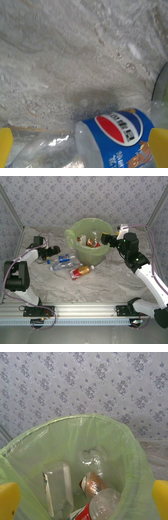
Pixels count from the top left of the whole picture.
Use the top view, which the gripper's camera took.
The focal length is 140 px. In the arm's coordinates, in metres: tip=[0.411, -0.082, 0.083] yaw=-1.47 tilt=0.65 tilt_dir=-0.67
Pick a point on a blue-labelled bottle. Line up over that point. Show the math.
Blue-labelled bottle: pixel (118, 133)
Going straight down, the gripper lands at: (51, 116)
Gap right in the image ≈ 0.053 m
Gap up in the image ≈ -0.012 m
Image right, in the arm's axes = (cos(yaw), sin(yaw)) = (cos(-1.47), sin(-1.47)) = (0.101, -0.995)
Image up, in the arm's axes = (-sin(yaw), cos(yaw)) = (0.995, 0.101)
Move = gap right · image right + gap up · image up = 0.053 · (0.101, -0.995) + (-0.012) · (0.995, 0.101) = (-0.007, -0.054) m
Target = tip + move = (0.411, -0.082) + (-0.007, -0.054) = (0.404, -0.136) m
Length of the move = √((-0.007)² + (-0.054)²) = 0.054 m
Lined up to begin with (within 0.02 m)? 0.054 ≥ 0.02, so no
